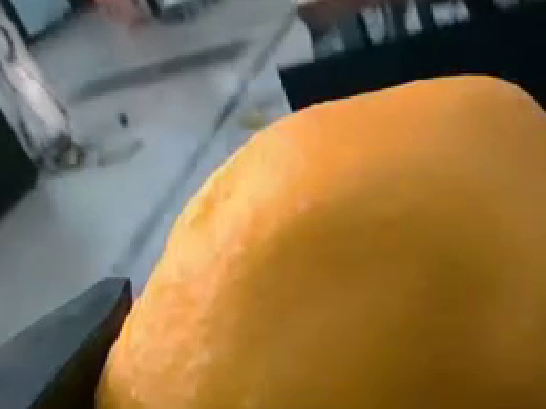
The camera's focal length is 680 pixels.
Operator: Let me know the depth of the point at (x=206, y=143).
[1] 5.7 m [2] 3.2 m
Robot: 2
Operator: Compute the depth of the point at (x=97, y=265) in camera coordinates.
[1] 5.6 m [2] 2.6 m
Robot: 2
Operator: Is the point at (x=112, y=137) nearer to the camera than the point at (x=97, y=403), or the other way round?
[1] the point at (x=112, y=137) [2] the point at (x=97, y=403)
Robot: 2
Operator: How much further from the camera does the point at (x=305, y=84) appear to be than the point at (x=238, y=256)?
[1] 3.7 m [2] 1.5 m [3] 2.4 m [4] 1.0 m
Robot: 2
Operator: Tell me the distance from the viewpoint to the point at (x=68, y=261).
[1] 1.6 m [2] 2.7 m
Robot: 2
